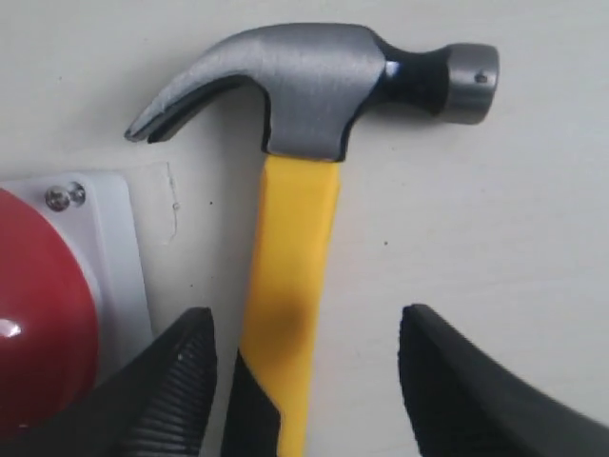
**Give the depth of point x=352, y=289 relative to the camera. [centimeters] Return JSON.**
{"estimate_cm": 16.3}

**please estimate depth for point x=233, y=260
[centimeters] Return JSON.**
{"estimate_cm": 16.6}

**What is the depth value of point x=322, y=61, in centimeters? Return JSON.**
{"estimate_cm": 12.9}

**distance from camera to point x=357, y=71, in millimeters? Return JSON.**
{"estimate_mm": 129}

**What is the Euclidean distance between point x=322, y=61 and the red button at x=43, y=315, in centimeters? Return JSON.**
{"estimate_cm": 10.2}

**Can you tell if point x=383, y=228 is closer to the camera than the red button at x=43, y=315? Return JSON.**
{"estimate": false}

